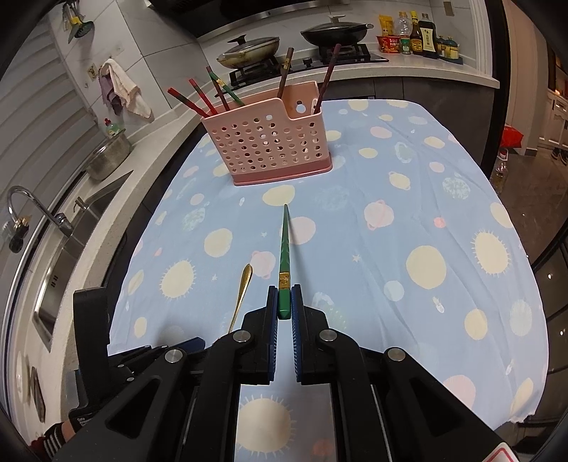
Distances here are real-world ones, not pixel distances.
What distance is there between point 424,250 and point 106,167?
1046 mm

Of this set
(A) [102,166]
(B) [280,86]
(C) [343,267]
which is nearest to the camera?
(C) [343,267]

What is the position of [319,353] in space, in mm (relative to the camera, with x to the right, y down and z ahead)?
(12, 40, 69)

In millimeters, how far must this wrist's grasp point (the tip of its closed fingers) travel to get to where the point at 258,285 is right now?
138

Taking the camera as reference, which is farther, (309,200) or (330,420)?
(309,200)

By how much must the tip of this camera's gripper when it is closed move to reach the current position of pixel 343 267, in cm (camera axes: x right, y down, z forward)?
(6.5, -0.4, 11.4)

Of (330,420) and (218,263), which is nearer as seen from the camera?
(330,420)

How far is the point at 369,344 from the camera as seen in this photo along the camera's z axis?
0.609 feet

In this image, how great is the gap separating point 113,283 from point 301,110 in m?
0.494

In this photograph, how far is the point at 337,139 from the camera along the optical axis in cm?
40.0

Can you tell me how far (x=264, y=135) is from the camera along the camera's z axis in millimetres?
308

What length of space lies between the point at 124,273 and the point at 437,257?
0.549m

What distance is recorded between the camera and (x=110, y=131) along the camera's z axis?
72.0 cm

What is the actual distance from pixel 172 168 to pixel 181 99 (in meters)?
0.382

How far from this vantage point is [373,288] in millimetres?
219

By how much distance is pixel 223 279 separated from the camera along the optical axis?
0.918 feet

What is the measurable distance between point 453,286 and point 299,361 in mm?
218

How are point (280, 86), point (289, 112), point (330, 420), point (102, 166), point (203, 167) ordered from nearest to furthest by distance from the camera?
point (330, 420)
point (280, 86)
point (289, 112)
point (203, 167)
point (102, 166)

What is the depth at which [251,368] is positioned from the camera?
64 mm

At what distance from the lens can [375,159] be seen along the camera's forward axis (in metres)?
0.336

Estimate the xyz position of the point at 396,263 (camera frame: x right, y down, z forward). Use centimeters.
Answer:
(12.5, 2.8, 22.6)

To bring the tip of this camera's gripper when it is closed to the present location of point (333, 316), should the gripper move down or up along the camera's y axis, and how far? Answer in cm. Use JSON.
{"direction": "down", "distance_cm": 4.3}

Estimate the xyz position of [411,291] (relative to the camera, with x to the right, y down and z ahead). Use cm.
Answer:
(13.4, 5.6, 20.2)

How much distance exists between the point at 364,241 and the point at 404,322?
10.9 centimetres

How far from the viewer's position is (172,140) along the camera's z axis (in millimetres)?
574

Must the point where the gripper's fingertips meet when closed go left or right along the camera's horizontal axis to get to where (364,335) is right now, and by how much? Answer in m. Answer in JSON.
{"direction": "right", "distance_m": 0.077}

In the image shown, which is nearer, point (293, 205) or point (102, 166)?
point (293, 205)
